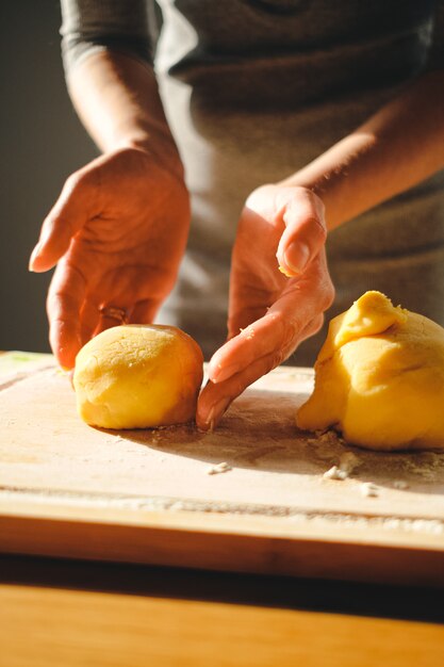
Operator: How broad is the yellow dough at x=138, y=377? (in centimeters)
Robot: 8.5 centimeters
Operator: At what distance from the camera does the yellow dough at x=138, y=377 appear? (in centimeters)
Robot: 67.1 centimeters
